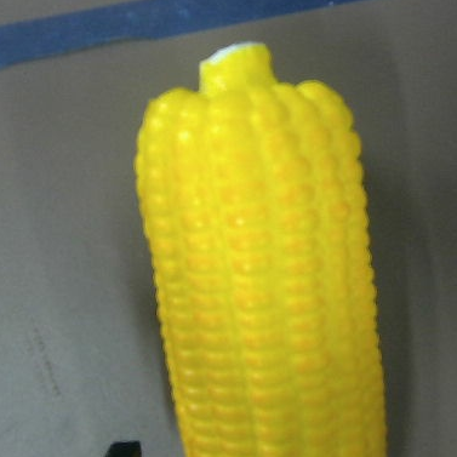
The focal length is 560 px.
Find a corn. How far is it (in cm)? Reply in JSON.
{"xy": [250, 192], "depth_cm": 10.9}
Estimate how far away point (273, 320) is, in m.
0.11
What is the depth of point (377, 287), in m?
0.16
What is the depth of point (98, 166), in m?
0.14
